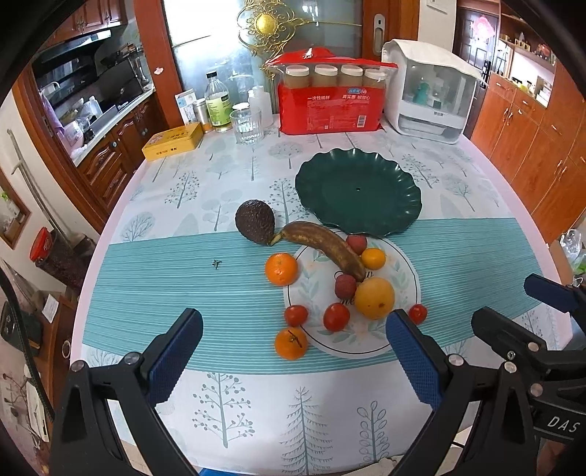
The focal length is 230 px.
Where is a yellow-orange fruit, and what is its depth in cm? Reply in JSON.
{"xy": [374, 297], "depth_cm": 25.3}
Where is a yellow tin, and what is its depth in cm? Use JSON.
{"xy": [172, 140], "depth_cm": 52.9}
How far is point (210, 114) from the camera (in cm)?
56.2
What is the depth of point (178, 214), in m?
0.417
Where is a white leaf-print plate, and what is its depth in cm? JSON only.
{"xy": [405, 289], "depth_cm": 30.1}
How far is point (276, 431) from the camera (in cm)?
20.7
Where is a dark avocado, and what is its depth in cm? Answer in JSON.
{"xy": [255, 221], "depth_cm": 32.4}
